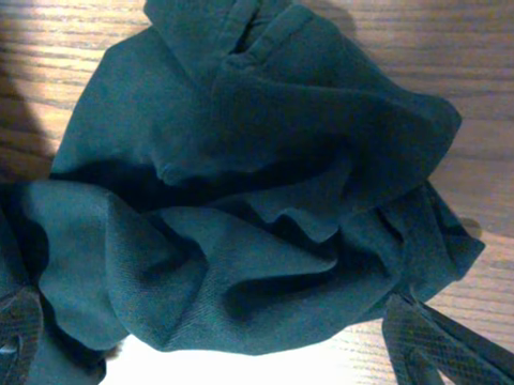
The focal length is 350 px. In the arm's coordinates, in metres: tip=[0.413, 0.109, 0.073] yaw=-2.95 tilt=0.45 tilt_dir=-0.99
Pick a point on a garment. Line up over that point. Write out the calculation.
Garment: pixel (229, 222)
Going straight down, the gripper lands at: (230, 282)
Offset right in the image ≈ -0.002 m
Offset up in the image ≈ 0.023 m
Image right, in the arm's axes = (cos(yaw), sin(yaw)) = (cos(-2.95), sin(-2.95)) = (-0.982, -0.190)
Image up, in the arm's axes = (-sin(yaw), cos(yaw)) = (0.190, -0.982)
Move = offset right × image right + offset up × image up = -0.002 × (-0.982, -0.190) + 0.023 × (0.190, -0.982) = (0.006, -0.022) m
New position = tip + move = (0.413, 0.109) + (0.006, -0.022) = (0.419, 0.087) m
Distance to move = √(0.006² + (-0.022)²) = 0.023 m
Already lined up (within 0.02 m)? 0.023 ≥ 0.02, so no
